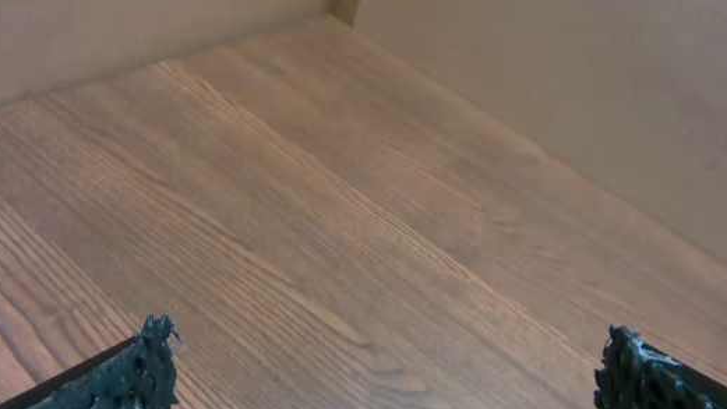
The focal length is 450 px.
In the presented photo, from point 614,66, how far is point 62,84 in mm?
764

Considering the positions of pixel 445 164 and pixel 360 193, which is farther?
pixel 445 164

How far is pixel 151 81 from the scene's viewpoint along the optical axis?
1.988 ft

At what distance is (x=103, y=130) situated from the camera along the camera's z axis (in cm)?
52.2

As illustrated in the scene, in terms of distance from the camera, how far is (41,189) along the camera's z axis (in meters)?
0.450

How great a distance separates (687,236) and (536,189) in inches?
11.42

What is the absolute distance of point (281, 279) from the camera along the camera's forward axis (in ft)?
1.498

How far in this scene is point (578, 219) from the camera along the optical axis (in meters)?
0.680

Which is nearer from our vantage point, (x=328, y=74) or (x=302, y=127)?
(x=302, y=127)

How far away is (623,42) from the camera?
0.660 m

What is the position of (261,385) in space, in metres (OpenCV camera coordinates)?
(-0.084, 0.150, 0.383)

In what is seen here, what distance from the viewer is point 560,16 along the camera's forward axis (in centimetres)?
69.1

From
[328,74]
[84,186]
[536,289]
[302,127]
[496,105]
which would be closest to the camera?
[84,186]

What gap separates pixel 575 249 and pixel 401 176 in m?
0.271

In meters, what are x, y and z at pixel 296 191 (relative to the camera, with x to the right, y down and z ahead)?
(-0.078, -0.015, 0.545)

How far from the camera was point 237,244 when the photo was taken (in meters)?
0.469

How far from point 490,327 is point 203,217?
328mm

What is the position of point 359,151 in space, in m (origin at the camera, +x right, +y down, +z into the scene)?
(-0.005, -0.074, 0.634)

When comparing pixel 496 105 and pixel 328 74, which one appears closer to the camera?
pixel 328 74

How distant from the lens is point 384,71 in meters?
0.814

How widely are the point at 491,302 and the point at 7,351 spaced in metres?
0.441

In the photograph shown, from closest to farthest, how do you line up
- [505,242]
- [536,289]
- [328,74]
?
[536,289]
[505,242]
[328,74]

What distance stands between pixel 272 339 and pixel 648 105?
0.654 meters
